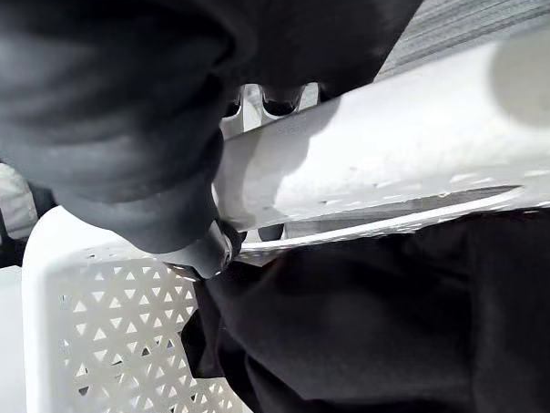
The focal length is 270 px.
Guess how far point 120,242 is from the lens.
12.2 cm
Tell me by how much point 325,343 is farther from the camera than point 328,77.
4.5 cm
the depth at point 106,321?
15.5 cm
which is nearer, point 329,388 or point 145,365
point 329,388
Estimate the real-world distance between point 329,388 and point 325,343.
1.9 cm
